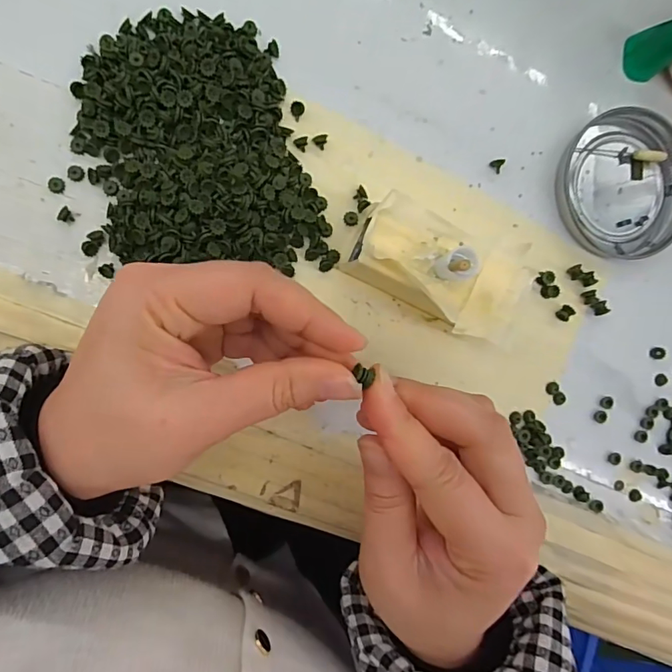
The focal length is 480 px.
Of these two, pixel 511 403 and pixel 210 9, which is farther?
pixel 511 403

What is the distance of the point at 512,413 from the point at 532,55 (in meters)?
0.193

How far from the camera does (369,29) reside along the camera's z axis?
24.8 centimetres

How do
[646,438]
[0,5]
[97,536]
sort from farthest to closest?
[646,438], [0,5], [97,536]

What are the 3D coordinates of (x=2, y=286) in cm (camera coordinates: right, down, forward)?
(-15.3, -2.2, 20.2)

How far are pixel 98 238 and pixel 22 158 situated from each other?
0.049 m

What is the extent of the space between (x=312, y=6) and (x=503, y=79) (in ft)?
0.352

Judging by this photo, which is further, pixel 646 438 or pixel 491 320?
pixel 646 438

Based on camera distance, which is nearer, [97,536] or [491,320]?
[97,536]

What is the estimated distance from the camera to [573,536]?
0.279 meters

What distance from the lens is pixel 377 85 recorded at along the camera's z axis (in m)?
0.250

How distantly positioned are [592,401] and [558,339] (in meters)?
0.041

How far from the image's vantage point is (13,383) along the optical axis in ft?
0.516

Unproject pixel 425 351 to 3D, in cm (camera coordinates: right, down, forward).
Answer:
(4.5, 0.9, 25.9)

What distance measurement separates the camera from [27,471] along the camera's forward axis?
0.144 m

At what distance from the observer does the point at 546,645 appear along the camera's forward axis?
0.213 m

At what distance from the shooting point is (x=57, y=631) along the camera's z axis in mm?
171

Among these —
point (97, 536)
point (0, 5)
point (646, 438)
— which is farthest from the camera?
point (646, 438)

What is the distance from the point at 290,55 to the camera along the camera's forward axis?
238mm

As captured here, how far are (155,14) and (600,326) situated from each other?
11.07 inches

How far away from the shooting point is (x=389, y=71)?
252 millimetres

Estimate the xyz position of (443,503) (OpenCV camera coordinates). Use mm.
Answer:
(36, 58, 168)

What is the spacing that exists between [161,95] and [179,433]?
154 mm
